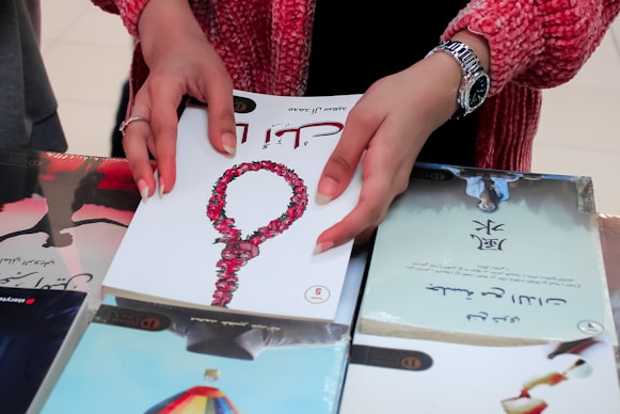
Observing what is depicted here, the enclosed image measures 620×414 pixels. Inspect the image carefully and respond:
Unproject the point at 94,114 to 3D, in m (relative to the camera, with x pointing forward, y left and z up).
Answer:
(2.56, 0.63, 0.27)

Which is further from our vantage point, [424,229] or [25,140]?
[25,140]

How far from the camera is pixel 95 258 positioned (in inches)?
29.9

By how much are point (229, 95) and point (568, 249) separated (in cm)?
34

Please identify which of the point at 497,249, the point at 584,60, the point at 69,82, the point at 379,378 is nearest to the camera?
the point at 379,378

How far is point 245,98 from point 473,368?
0.38 m

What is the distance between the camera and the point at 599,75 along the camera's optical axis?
9.61ft

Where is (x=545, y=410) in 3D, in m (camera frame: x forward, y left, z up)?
(0.61, -0.16, -0.14)

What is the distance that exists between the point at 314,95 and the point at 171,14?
0.71ft

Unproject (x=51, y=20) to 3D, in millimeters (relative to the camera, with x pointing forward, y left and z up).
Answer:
(3085, 914, 659)

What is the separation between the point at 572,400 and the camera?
0.62m

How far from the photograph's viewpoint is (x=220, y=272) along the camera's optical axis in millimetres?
721

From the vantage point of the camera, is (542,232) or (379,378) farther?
(542,232)

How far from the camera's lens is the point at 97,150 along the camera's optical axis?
7.94 ft

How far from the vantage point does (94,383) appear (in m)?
0.62

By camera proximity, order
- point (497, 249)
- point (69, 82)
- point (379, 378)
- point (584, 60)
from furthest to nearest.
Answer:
point (69, 82), point (584, 60), point (497, 249), point (379, 378)

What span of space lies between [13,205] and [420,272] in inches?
15.0

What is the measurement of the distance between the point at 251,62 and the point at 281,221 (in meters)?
0.34

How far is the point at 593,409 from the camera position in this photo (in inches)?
24.1

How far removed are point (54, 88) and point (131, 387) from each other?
2200mm

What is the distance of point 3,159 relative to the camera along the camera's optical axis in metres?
0.89

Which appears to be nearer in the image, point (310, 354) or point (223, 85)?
point (310, 354)

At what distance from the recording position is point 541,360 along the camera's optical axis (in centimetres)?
66
